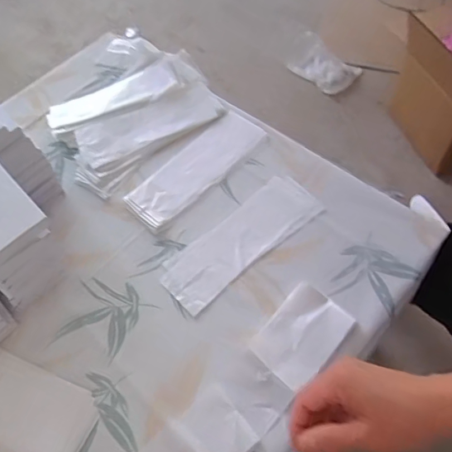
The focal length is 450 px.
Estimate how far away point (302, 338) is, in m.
0.562
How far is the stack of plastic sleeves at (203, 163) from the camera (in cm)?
73.8
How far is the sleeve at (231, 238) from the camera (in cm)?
66.8
